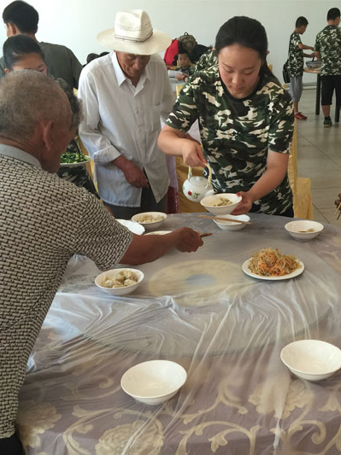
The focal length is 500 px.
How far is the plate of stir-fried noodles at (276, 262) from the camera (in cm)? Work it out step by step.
Opposite edges: (241, 266), (304, 266)
True size ≈ 21.0 cm
Size in the image = 304 - 241 = 63 px
Depth = focal length * true size / size in the image = 500 * 21.0 / 63 = 166.7 cm
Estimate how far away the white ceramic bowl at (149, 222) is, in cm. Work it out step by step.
Opposite edges: (131, 219), (166, 219)
True size ≈ 15.6 cm
Size in the image = 166 - 131 = 35 px
Depth = focal length * true size / size in the image = 500 * 15.6 / 35 = 222.9 cm
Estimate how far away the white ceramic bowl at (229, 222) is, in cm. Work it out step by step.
Opposite edges: (213, 221), (250, 221)
True size ≈ 15.7 cm
Size in the image = 250 - 213 = 37 px
Depth = focal length * true size / size in the image = 500 * 15.7 / 37 = 212.2 cm
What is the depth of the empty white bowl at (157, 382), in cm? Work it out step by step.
Opposite edges: (119, 384), (187, 378)
True size ≈ 15.9 cm
Size in the image = sqrt((187 - 119)^2 + (384 - 378)^2) = 68 px
Depth = focal length * true size / size in the image = 500 * 15.9 / 68 = 116.9 cm
